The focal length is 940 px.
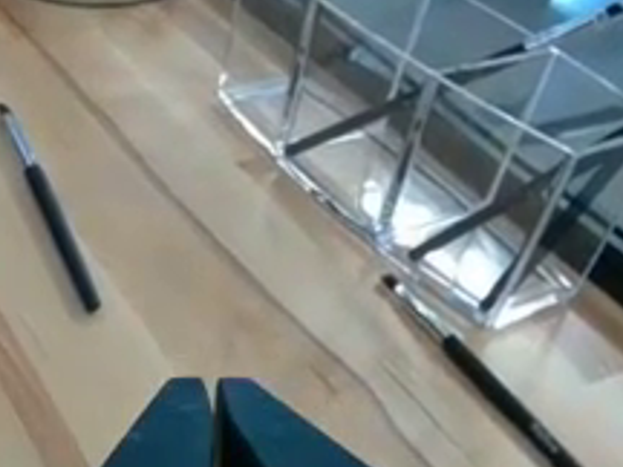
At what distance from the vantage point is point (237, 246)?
369 millimetres

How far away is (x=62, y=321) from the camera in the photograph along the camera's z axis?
311mm

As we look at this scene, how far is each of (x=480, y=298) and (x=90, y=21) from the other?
0.847ft

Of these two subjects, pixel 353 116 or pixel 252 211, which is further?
pixel 353 116

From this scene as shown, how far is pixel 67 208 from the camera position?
36.2cm

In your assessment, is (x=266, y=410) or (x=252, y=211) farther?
(x=252, y=211)

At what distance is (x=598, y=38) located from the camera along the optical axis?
2.94 m

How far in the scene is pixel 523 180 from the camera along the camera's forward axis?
1.148 feet

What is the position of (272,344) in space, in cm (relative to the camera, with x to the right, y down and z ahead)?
(-1.5, 3.9, 32.9)

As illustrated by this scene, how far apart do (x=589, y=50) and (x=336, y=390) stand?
2718mm

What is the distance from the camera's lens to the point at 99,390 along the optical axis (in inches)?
11.49

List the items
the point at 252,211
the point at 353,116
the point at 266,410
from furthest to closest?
1. the point at 353,116
2. the point at 252,211
3. the point at 266,410

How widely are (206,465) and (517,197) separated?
0.967ft

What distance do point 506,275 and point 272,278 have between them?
0.09 m

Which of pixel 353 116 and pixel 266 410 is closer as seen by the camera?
pixel 266 410

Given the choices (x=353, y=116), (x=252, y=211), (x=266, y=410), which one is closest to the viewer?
(x=266, y=410)

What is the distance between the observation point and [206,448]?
85 millimetres

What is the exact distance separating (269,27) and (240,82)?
0.185 ft

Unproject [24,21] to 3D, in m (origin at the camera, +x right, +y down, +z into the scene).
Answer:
(-0.151, -0.112, 0.481)

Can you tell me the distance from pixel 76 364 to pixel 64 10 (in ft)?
0.87

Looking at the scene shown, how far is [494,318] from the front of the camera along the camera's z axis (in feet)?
1.20

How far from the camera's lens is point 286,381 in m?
0.32

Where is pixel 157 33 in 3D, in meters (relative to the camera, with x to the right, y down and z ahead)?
(-0.084, -0.108, 0.503)
